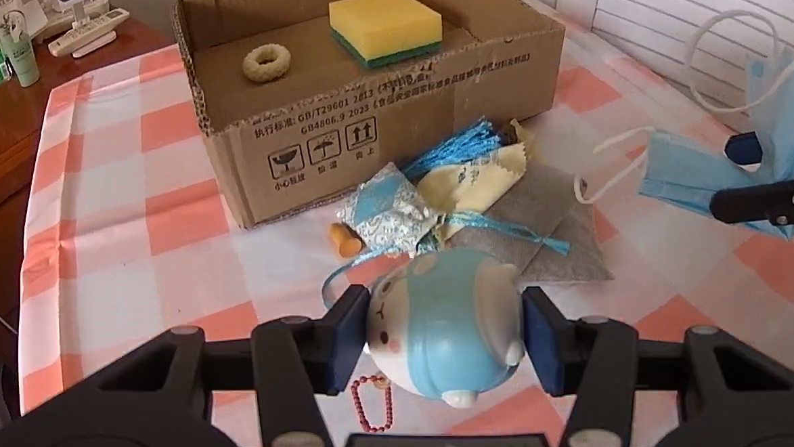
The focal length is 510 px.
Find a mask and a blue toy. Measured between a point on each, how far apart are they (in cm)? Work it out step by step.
Mask: pixel (784, 122), depth ≈ 18.2 cm
Blue toy: pixel (442, 332), depth ≈ 12.3 cm
Offset in the image plane ≈ 16.0 cm
Depth offset = 18.2 − 12.3 = 5.9 cm
Straight-line distance = √(offset in the image plane² + depth offset²) = √(16.0² + 5.9²) = 17.1 cm
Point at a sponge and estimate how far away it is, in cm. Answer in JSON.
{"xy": [384, 27], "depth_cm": 38.9}
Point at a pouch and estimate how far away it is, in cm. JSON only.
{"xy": [384, 213], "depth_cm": 27.3}
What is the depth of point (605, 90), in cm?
42.8
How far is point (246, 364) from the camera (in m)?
0.09
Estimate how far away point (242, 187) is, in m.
0.27
